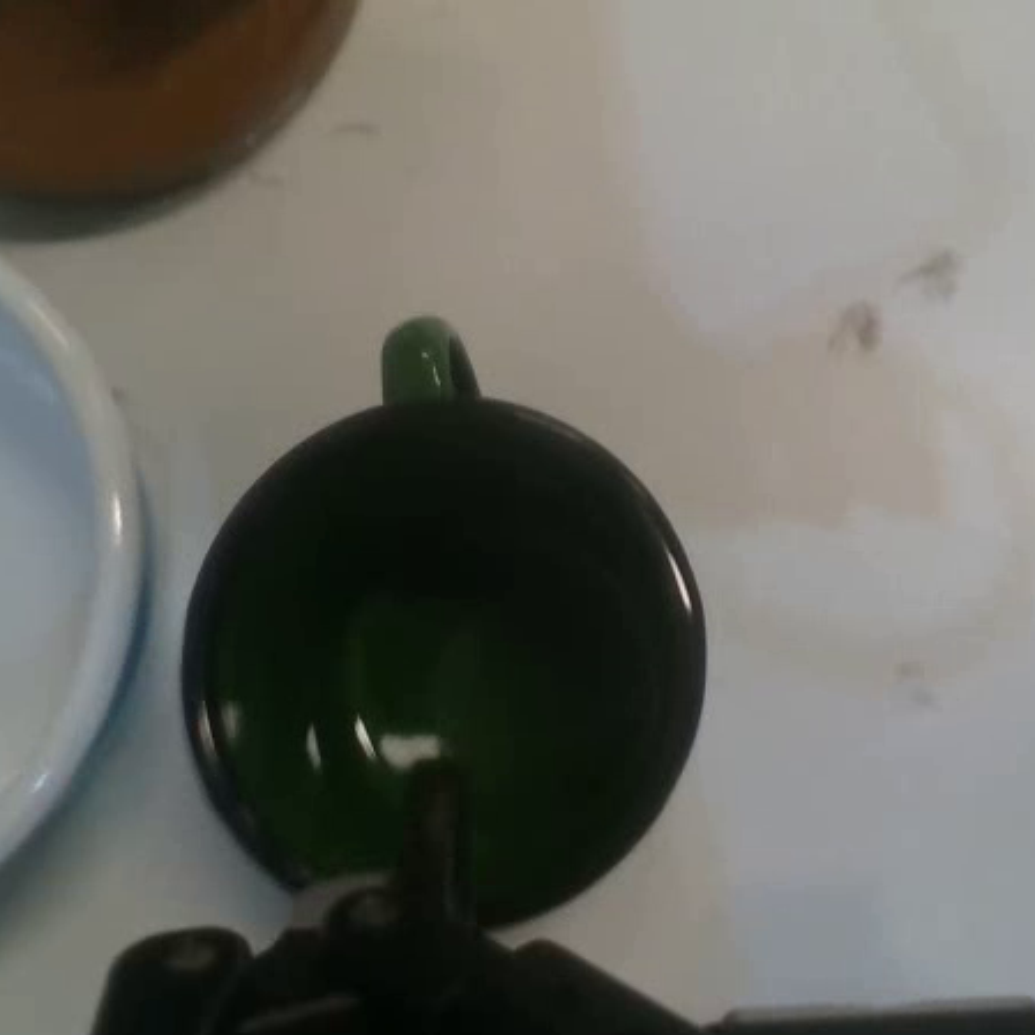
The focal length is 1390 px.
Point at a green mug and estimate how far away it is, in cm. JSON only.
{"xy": [450, 582], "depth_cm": 25.7}
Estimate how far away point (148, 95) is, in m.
0.31
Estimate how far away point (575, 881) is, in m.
0.23
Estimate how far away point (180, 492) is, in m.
0.31
